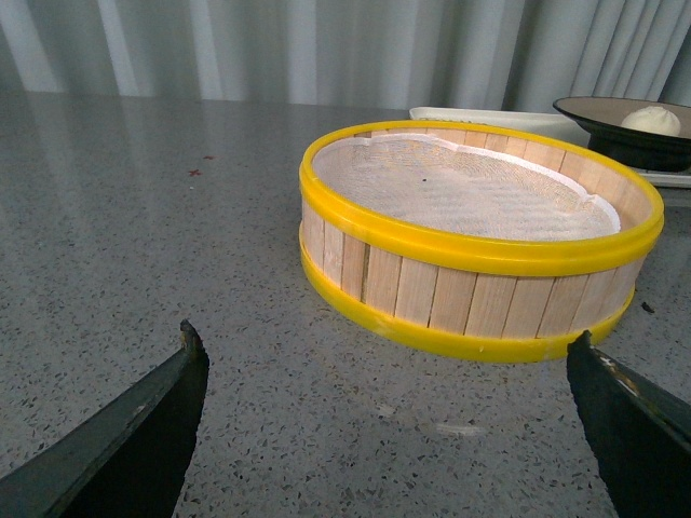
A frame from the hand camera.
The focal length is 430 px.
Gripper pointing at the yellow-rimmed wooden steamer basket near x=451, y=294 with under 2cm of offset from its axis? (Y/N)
N
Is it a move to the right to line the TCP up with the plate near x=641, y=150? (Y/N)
Y
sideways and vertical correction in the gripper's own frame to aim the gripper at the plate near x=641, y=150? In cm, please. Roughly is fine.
The gripper should go 27cm right and 4cm down.
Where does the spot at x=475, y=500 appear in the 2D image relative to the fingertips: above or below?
The spot at x=475, y=500 appears below the fingertips in the 2D image.
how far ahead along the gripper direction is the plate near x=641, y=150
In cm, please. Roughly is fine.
33cm along the approach axis.
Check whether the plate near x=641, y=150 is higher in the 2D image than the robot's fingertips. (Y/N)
Y.
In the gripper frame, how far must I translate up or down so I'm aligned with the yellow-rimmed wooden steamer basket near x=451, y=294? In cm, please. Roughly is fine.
The gripper should go 4cm down.
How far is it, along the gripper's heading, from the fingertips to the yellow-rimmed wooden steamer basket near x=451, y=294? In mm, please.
84mm from the fingertips.
